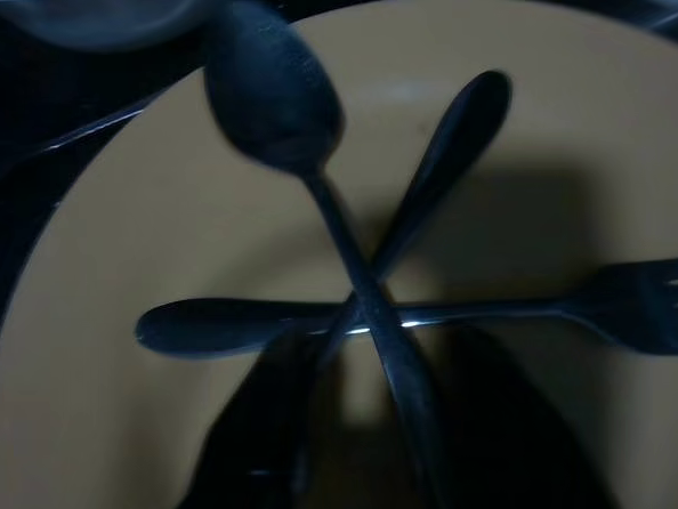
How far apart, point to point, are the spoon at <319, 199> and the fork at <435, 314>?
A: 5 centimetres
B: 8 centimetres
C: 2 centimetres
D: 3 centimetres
A
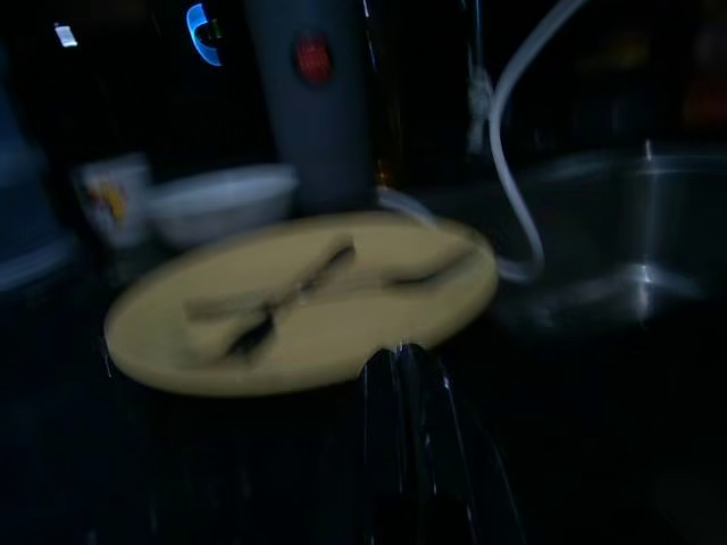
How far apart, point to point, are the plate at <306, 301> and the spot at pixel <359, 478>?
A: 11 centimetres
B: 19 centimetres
B
